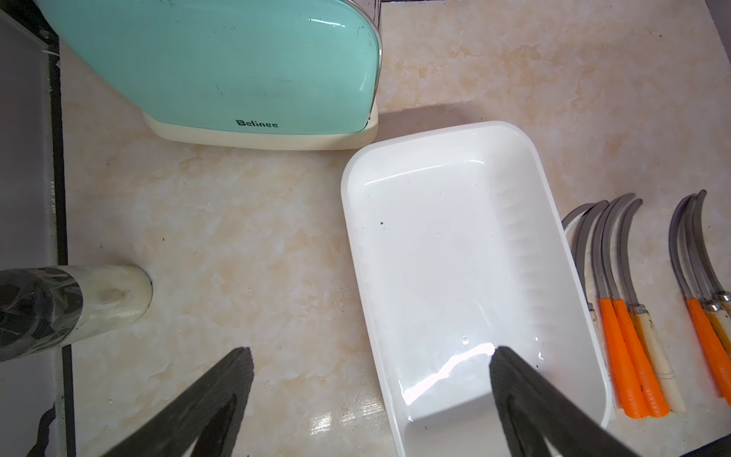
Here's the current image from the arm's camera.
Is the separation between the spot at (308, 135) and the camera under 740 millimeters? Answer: yes
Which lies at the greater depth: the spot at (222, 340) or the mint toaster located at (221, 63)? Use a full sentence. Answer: Given the spot at (222, 340) and the mint toaster located at (221, 63), the farther one from the lens is the spot at (222, 340).
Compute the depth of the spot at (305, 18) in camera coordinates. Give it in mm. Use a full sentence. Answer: The spot at (305, 18) sits 173 millimeters from the camera.
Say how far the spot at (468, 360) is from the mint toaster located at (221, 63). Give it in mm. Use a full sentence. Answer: As the crow flies, the spot at (468, 360) to the mint toaster located at (221, 63) is 398 millimeters.
